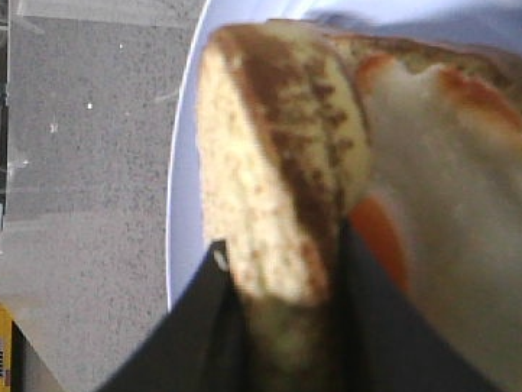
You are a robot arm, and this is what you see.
Question: The sandwich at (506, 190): nearer than 5 centimeters to the end effector's fingertips?
Answer: yes

